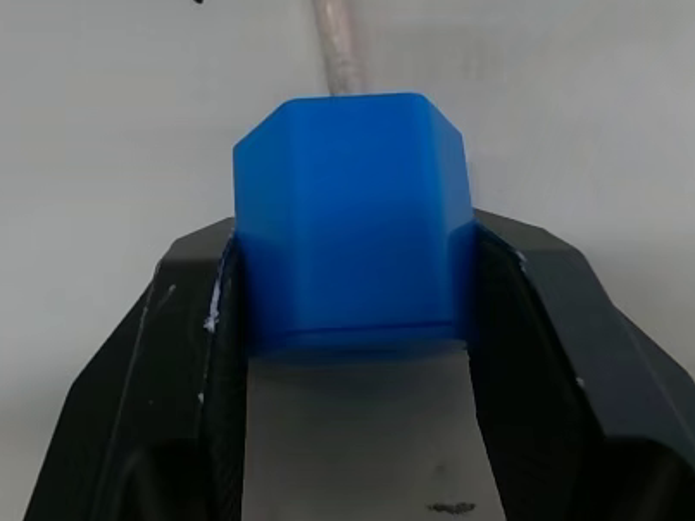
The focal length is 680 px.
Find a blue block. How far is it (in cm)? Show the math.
Position in the image: (350, 223)
Endpoints: (347, 97), (361, 350)
Size in pixels = √((361 − 347)² + (350 − 97)²) = 253 px
Real size ≈ 3.0 cm
Distance from the camera = focal length × real size ÷ size in pixels = 680 × 3.0 ÷ 253 = 8.1 cm
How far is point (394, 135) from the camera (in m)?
0.082
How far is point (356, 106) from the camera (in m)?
0.083
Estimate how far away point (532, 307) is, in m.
0.068
